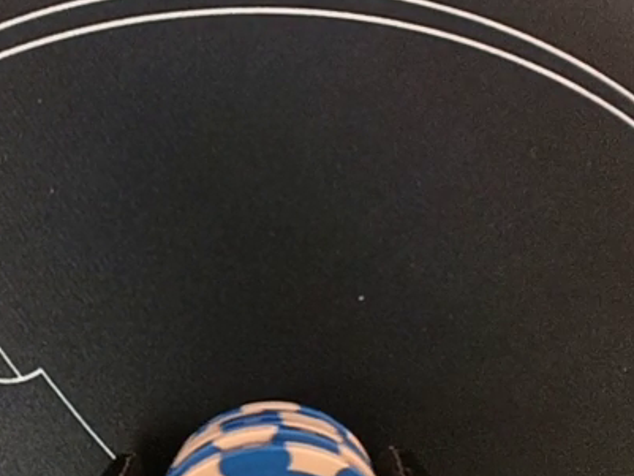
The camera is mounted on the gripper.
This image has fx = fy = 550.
In the actual world, the spot at pixel column 282, row 310 is how far from the spot at pixel column 261, row 217? Reply in plain English.
=> Approximately 0.7 in.
What's the camera's distance to the spot at pixel column 630, row 328? Reply in plain English.
=> 4.4 in.
Let me know the depth of the spot at pixel column 514, row 443. Reply in plain English.
=> 4.2 in or so.
Tell me if the spot at pixel column 535, row 171 is beyond 9 in from the camera. Reply YES or NO.
=> NO.
how far away is the spot at pixel column 282, row 310 from the camera in this shot
Reply in plain English.
=> 3.9 in.
